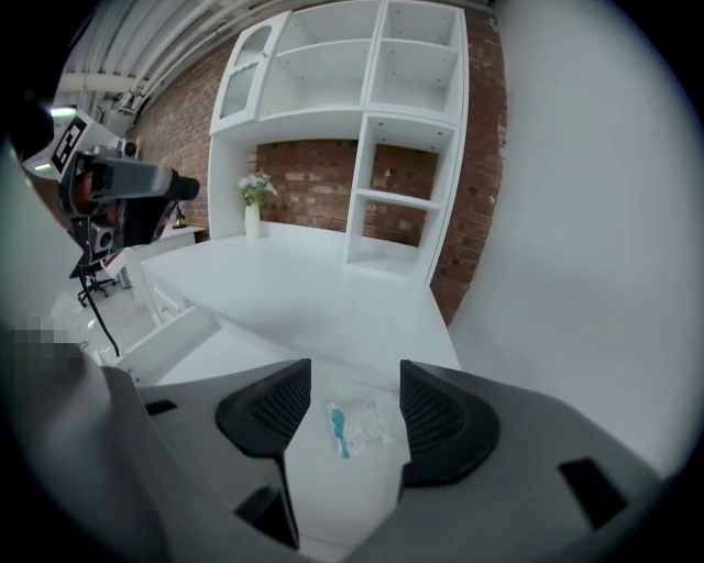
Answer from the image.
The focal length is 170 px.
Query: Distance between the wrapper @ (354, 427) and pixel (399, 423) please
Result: 3.2 in
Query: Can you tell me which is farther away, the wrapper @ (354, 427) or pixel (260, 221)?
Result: pixel (260, 221)
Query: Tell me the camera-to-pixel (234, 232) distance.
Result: 32.3 in
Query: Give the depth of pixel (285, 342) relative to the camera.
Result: 10.1 in
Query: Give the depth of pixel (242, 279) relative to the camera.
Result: 16.1 in
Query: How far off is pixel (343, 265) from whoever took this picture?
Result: 22.3 in
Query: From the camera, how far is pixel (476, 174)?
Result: 23.5 in
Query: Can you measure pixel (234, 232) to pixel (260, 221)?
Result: 6.5 in
